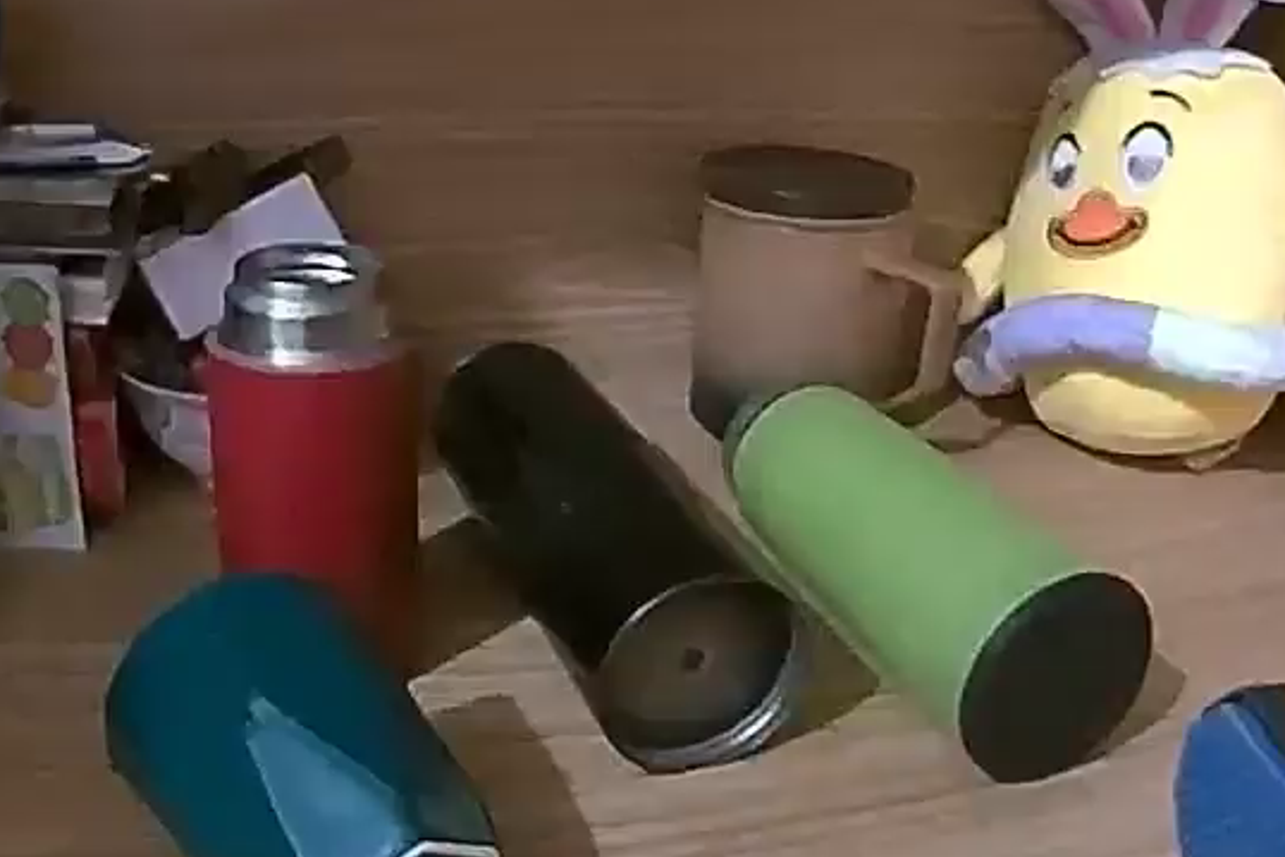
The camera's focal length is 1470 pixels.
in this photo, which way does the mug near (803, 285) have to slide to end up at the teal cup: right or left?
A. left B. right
A.
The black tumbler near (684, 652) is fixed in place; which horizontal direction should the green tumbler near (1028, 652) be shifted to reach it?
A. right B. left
B.
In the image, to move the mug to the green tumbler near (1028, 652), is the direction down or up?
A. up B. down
B.
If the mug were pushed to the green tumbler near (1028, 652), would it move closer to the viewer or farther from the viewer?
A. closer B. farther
A.
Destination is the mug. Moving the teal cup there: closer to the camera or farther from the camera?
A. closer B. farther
B.
